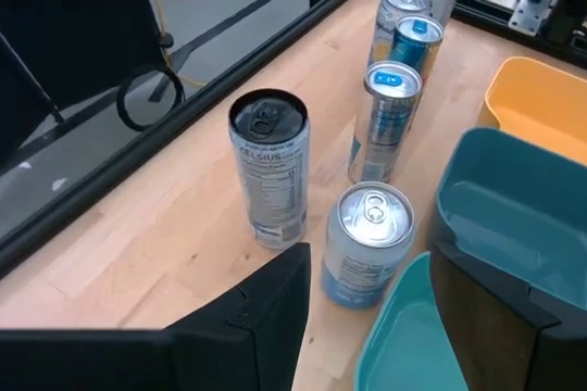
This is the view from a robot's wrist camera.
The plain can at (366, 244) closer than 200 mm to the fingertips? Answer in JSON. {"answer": true}
